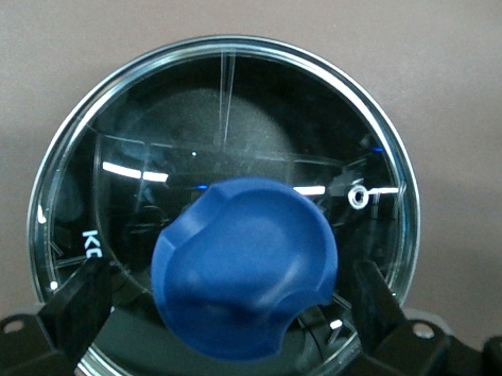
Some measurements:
Q: How far are the fingers' ends from the lid at (202, 113)?
A: 10.1cm
